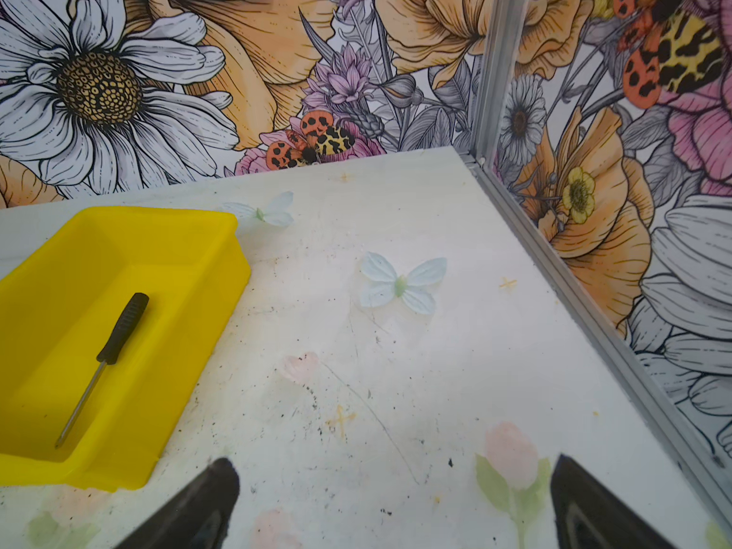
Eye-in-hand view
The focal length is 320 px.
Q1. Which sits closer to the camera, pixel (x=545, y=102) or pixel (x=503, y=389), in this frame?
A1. pixel (x=503, y=389)

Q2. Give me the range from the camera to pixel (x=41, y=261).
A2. 33.2 cm

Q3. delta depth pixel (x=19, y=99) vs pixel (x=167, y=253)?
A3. 7.6 cm

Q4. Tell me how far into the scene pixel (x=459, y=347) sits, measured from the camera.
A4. 30.9 cm

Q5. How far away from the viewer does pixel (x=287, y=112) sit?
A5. 52.9 cm

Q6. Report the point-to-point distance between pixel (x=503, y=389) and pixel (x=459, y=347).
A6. 5.4 cm

